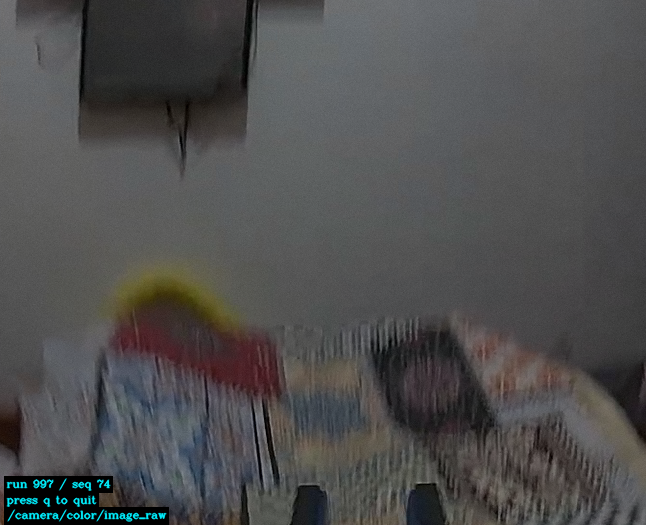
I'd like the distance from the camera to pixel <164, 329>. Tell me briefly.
From where the picture was taken, pixel <164, 329> is about 83 centimeters away.

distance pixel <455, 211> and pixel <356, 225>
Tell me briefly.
The segment joining pixel <455, 211> and pixel <356, 225> has a length of 28 centimeters.

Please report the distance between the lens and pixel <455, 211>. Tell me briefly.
In this image, the depth of pixel <455, 211> is roughly 161 centimeters.

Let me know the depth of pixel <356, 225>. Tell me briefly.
Seen from the camera, pixel <356, 225> lies at a depth of 156 centimeters.

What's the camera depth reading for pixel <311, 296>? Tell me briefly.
In this image, the depth of pixel <311, 296> is roughly 159 centimeters.

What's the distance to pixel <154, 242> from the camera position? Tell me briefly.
Seen from the camera, pixel <154, 242> lies at a depth of 146 centimeters.

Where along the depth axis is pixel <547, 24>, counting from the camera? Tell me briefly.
The camera is separated from pixel <547, 24> by 152 centimeters.

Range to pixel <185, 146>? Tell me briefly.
The distance from the camera to pixel <185, 146> is 142 centimeters.

